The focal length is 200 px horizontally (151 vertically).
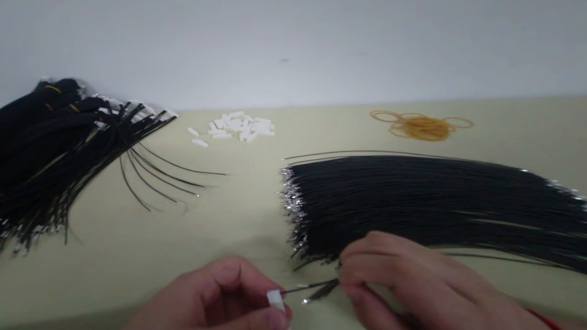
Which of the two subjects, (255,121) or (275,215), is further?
(255,121)

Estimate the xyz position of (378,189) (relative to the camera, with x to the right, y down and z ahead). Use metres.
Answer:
(0.095, 0.038, 0.274)

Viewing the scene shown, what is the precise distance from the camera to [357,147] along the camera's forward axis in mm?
352

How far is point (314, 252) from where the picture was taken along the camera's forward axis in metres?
0.196

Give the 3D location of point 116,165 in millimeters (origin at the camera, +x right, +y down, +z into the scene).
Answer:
(-258, 1, 242)

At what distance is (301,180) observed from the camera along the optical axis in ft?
0.884

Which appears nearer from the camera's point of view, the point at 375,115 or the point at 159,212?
the point at 159,212

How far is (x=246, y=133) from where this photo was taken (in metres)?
0.343

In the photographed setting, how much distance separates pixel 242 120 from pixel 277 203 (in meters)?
0.230

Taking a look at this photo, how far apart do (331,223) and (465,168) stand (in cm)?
22.7

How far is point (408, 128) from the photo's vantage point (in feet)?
1.341

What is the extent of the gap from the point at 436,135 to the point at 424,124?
30 millimetres

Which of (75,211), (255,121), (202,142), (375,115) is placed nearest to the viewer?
(75,211)

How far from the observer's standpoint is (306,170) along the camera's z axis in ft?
0.943

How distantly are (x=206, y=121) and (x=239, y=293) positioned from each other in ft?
1.130

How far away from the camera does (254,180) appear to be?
0.864 ft

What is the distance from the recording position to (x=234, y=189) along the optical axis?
9.68 inches

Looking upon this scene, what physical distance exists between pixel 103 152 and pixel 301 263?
0.338 meters

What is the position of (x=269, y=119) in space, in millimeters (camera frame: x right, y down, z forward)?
(-47, -118, 389)

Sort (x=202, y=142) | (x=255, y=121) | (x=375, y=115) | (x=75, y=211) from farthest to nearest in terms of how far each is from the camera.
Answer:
(x=375, y=115), (x=255, y=121), (x=202, y=142), (x=75, y=211)

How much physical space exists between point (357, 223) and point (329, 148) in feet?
0.532

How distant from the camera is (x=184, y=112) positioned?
0.379 m
